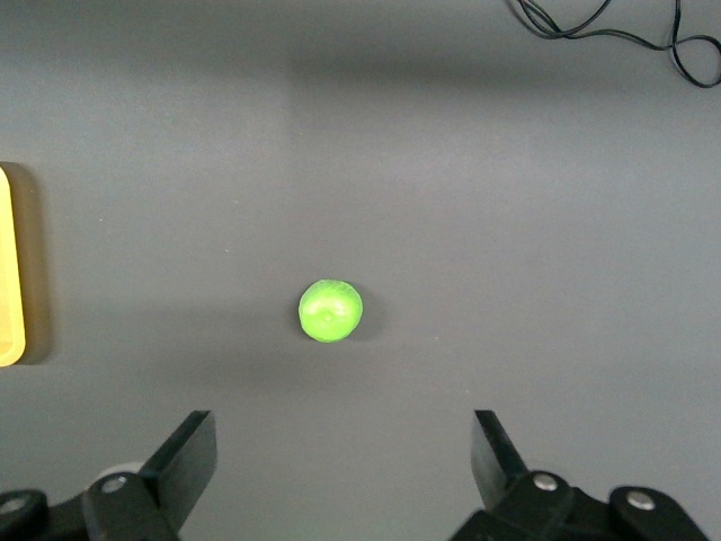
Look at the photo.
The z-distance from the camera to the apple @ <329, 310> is 490 millimetres.
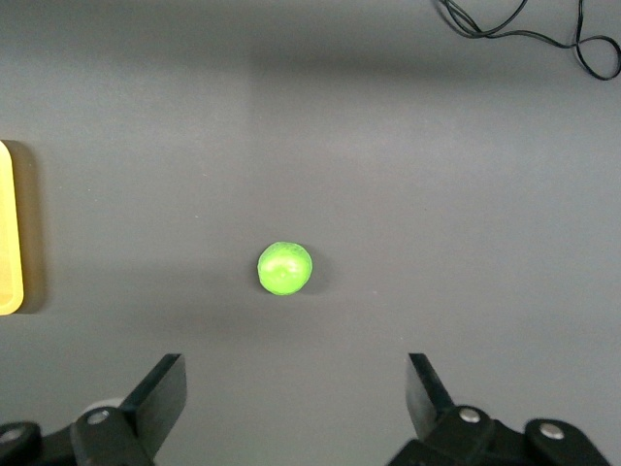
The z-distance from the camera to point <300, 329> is 586 millimetres.
